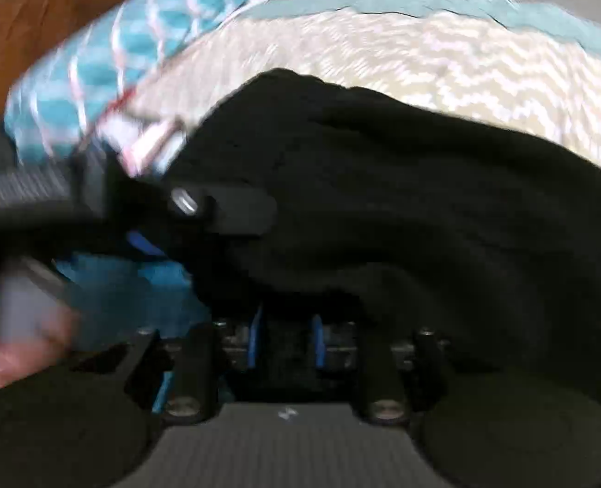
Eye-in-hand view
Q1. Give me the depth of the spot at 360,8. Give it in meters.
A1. 0.344 m from the camera.

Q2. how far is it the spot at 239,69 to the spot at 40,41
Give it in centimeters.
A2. My estimate is 77.4 cm.

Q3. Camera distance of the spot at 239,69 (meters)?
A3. Depth: 0.334 m.

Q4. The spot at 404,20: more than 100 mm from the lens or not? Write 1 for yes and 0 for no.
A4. 1

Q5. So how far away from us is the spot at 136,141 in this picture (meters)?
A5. The camera is 0.323 m from the spot at 136,141.

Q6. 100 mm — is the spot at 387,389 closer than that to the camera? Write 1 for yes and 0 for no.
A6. 1

